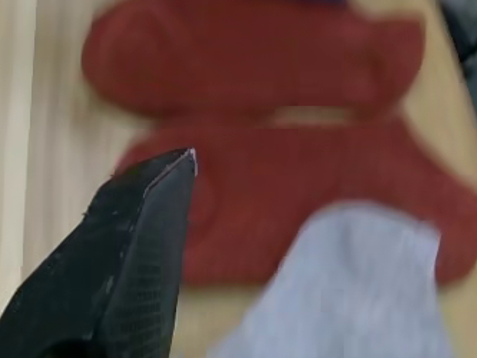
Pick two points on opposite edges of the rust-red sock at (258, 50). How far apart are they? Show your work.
True size ≈ 18.3 cm
Edges: (83, 50), (421, 50)
Size in pixels = 421 − 83 = 338 px
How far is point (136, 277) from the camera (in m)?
0.070
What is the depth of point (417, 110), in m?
0.319
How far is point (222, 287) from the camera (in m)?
0.243
